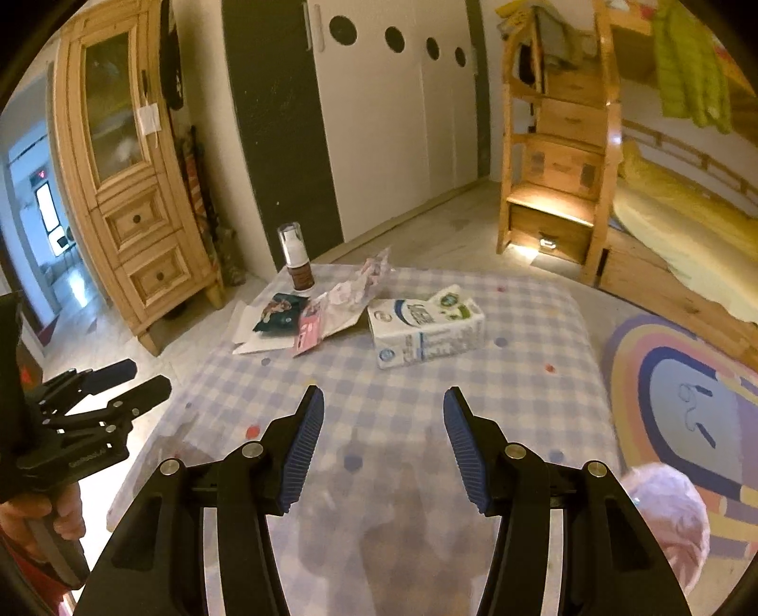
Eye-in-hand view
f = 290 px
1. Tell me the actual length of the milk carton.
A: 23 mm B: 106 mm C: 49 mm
B
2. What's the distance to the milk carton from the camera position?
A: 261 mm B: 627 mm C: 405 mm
A
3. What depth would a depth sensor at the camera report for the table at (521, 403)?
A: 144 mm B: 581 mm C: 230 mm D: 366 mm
C
